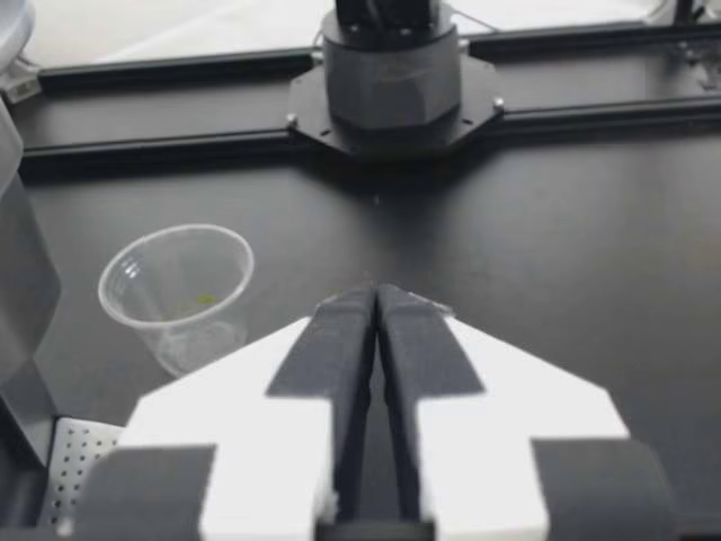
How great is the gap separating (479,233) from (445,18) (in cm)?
19.3

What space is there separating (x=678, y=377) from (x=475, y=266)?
15.7 centimetres

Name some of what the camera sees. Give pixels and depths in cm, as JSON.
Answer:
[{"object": "cup", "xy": [176, 295], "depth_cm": 49.2}]

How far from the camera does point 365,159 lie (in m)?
0.611

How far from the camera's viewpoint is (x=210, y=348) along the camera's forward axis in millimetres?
450

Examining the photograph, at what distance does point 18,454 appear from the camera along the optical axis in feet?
1.211

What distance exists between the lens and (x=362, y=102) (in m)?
0.616

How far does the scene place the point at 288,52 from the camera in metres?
0.772

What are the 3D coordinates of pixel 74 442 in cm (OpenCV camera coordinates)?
(-17.0, 9.7, 39.7)

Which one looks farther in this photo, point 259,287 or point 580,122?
point 580,122

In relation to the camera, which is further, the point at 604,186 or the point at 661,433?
the point at 604,186

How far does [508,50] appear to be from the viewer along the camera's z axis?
764 mm

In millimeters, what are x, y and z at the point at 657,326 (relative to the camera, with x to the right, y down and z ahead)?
(180, 39, 472)

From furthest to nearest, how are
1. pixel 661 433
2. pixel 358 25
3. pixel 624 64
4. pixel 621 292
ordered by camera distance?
pixel 624 64, pixel 358 25, pixel 621 292, pixel 661 433

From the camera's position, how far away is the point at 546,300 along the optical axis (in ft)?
1.627

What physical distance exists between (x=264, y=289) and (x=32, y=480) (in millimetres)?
201

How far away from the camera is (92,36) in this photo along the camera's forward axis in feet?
2.702

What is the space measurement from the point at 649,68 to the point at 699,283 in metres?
0.310
